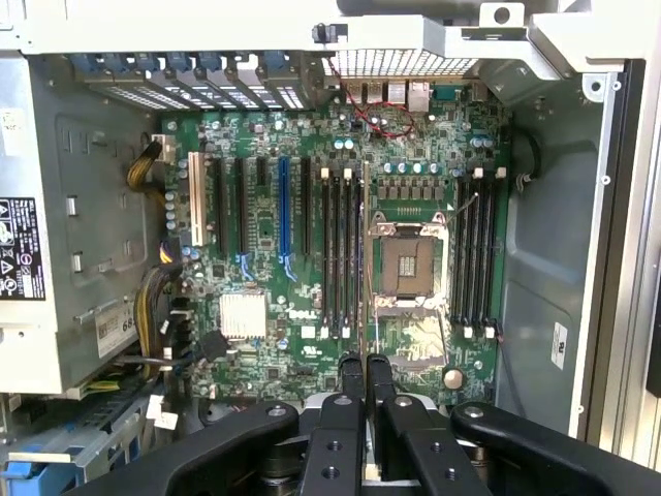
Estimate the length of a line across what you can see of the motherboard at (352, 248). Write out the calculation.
True size: about 30.6 cm
Opposite edges: (180, 254), (503, 243)
Size in pixels = sqrt((503 - 180)^2 + (254 - 243)^2) = 323 px
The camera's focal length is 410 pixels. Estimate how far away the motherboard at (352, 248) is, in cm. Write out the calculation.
Depth = focal length * true size / size in pixels = 410 * 30.6 / 323 = 38.8 cm
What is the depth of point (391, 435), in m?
0.099
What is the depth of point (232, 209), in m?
0.386
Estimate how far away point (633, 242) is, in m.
0.218
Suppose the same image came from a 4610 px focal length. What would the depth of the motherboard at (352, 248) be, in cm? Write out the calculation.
Depth = focal length * true size / size in pixels = 4610 * 30.6 / 323 = 436.7 cm
